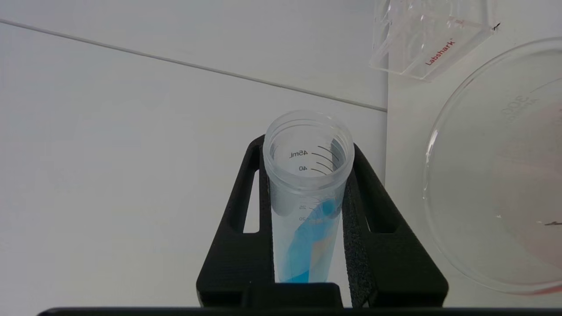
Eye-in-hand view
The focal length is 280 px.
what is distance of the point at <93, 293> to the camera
Around 28.3 cm

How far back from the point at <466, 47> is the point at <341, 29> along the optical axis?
Around 17.6 cm

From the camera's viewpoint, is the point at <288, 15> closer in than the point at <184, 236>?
No

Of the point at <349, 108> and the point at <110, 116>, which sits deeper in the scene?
The point at <349, 108>

